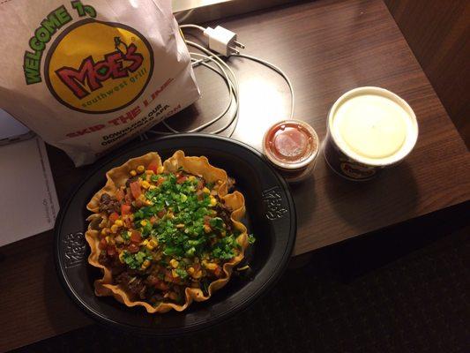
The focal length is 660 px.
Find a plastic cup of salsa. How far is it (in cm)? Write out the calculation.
Position in the image: (292, 148)
Edges: (281, 121), (303, 179)
Size in pixels = √((303 - 281)² + (179 - 121)²) = 62 px
True size ≈ 6.1 cm
Depth = focal length × true size / size in pixels = 660 × 6.1 / 62 = 64.9 cm
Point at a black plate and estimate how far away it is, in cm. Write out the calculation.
Position in the image: (238, 289)
Edges: (60, 279), (291, 201)
Size in pixels = √((291 - 60)² + (279 - 201)²) = 244 px
True size ≈ 23.6 cm
Depth = focal length × true size / size in pixels = 660 × 23.6 / 244 = 63.8 cm
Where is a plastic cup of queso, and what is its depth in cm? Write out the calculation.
Position in the image: (369, 132)
Edges: (331, 168), (404, 101)
Size in pixels = √((404 - 331)² + (168 - 101)²) = 99 px
True size ≈ 9.6 cm
Depth = focal length × true size / size in pixels = 660 × 9.6 / 99 = 64.0 cm
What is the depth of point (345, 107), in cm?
64.5
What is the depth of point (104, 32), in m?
0.586
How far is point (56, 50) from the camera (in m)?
0.578
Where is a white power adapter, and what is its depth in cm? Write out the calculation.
Position in the image: (222, 41)
Edges: (204, 30), (239, 52)
Size in pixels = √((239 - 204)² + (52 - 30)²) = 41 px
True size ≈ 4.6 cm
Depth = focal length × true size / size in pixels = 660 × 4.6 / 41 = 74.0 cm
